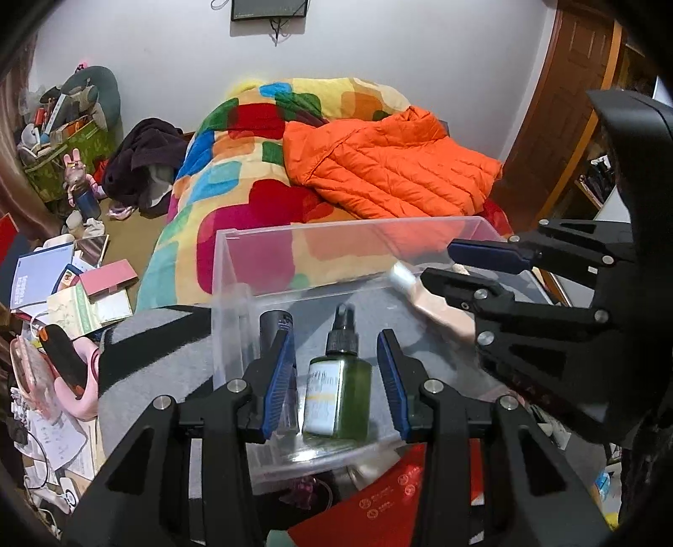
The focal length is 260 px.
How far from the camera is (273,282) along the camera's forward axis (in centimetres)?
22.5

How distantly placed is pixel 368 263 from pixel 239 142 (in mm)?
532

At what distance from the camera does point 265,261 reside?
0.676 feet

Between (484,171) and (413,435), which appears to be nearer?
(413,435)

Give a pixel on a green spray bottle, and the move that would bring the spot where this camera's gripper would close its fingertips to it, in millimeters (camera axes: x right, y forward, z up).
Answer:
[339,391], offset (2, -4, -29)

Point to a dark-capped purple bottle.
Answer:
[274, 324]

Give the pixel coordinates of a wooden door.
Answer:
(559,104)

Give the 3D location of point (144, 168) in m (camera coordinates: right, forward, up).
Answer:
(-0.599, 0.590, 0.321)

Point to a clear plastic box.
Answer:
(349, 225)

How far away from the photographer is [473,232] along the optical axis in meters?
0.255

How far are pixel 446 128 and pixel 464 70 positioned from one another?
1.788 ft

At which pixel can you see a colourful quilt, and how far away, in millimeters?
(234, 168), 512 millimeters

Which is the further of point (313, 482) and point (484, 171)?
point (484, 171)

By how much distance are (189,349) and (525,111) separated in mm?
2630

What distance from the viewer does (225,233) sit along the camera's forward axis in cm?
17.6

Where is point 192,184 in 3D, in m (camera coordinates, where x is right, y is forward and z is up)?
(-0.348, 0.529, 0.211)

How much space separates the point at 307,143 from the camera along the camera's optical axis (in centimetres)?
52.4

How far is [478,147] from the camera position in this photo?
186.3cm

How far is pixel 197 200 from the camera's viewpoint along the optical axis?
1.519 ft

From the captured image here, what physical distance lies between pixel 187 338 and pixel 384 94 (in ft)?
2.865

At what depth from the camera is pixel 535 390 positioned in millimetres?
64

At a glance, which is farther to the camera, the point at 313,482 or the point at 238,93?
the point at 238,93

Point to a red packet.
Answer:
(378, 505)
